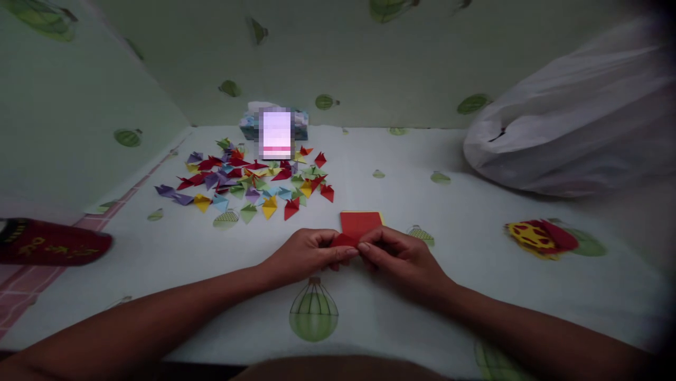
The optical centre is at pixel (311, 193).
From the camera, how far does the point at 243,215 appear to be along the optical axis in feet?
1.02

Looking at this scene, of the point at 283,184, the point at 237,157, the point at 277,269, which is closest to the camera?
the point at 277,269

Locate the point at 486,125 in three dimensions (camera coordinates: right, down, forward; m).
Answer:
(0.295, -0.153, 0.277)

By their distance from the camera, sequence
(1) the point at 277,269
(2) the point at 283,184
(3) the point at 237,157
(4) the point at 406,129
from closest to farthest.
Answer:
1. (1) the point at 277,269
2. (2) the point at 283,184
3. (3) the point at 237,157
4. (4) the point at 406,129

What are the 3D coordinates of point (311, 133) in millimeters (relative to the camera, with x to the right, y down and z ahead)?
(-3, -241, 496)

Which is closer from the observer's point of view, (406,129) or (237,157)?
(237,157)

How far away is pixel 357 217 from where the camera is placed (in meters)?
0.30

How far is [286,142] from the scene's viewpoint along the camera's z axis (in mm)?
437

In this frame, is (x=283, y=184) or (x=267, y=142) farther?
(x=267, y=142)

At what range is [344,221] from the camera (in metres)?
0.29

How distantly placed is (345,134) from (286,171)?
0.26 metres

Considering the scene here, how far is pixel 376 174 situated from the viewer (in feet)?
1.25

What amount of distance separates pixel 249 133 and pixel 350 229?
0.41m

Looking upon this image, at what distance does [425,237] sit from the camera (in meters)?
0.28

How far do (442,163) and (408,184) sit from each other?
13.1 cm

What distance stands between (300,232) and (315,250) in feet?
0.12

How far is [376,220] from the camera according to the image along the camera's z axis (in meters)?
0.29

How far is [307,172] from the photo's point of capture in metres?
0.38

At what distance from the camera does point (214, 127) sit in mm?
514

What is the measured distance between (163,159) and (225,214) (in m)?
0.29

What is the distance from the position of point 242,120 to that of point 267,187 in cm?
26.0

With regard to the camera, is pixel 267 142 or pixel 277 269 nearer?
pixel 277 269

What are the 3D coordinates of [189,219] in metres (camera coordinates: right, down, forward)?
(-0.229, 0.063, 0.306)
